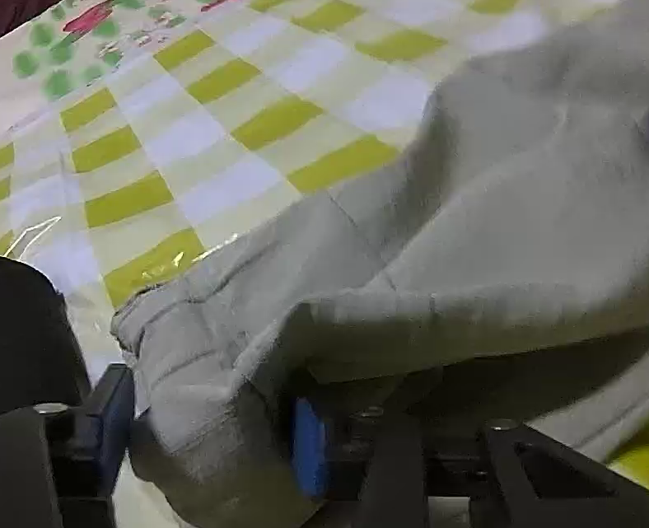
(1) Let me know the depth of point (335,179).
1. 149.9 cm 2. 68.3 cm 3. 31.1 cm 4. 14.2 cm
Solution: 3
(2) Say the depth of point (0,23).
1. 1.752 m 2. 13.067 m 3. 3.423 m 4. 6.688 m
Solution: 1
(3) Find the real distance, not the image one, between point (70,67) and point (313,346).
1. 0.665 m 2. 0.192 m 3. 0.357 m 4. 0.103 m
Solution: 1
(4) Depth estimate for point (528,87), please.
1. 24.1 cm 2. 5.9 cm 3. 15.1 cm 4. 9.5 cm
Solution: 1
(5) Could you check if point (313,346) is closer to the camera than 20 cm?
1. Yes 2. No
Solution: 1
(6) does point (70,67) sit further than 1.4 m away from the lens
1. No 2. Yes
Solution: 1
